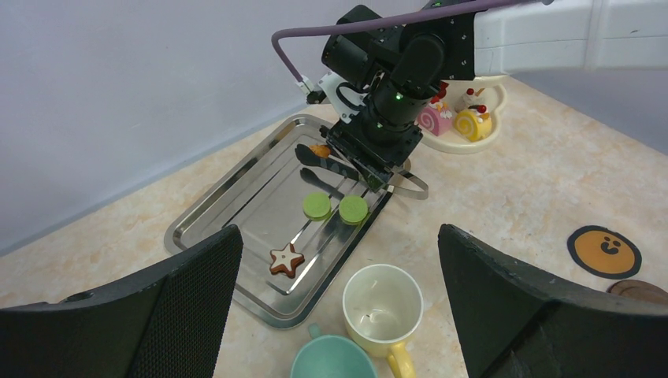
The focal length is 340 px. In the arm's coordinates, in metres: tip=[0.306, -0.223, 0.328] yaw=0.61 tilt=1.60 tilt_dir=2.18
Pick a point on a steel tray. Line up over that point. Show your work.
Steel tray: at (254, 200)
Spot straight below the gripper: below the picture
Gap right in the picture ≈ -0.155 m
Gap up in the picture ≈ 0.269 m
Picture right, in the arm's axes = (cos(yaw), sin(yaw)) = (cos(0.61), sin(0.61)) = (0.820, 0.573)
Picture up, in the arm's axes = (-sin(yaw), cos(yaw)) = (-0.573, 0.820)
Move = gap right × picture right + gap up × picture up = -0.155 × (0.820, 0.573) + 0.269 × (-0.573, 0.820) = (-0.281, 0.132) m
Target = tip + move = (0.306, -0.223) + (-0.281, 0.132) = (0.025, -0.091) m
Length of the move = √((-0.281)² + 0.132²) = 0.310 m
Lined up to begin with (within 0.02 m)? 0.310 ≥ 0.02, so no
